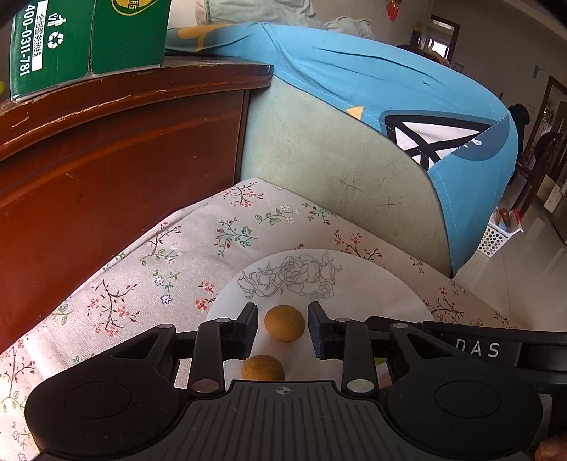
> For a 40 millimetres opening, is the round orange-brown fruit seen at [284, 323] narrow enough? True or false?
true
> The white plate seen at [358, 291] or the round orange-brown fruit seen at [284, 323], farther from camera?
the white plate
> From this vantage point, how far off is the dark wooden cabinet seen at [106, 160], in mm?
approximately 171 millimetres
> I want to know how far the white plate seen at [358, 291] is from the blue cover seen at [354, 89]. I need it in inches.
approximately 8.0 inches
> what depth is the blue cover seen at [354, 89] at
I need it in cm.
approximately 23.1 centimetres
